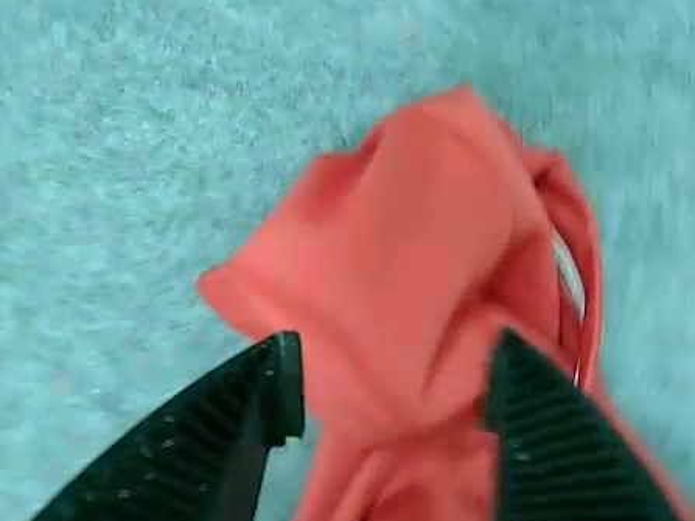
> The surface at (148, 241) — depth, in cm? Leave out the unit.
25.1
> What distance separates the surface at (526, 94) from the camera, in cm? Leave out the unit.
27.7
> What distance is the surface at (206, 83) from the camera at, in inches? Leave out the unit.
10.0
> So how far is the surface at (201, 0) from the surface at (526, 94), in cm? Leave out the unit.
12.9
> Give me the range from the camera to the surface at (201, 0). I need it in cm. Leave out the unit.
25.5
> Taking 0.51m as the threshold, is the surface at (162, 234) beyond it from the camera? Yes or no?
no
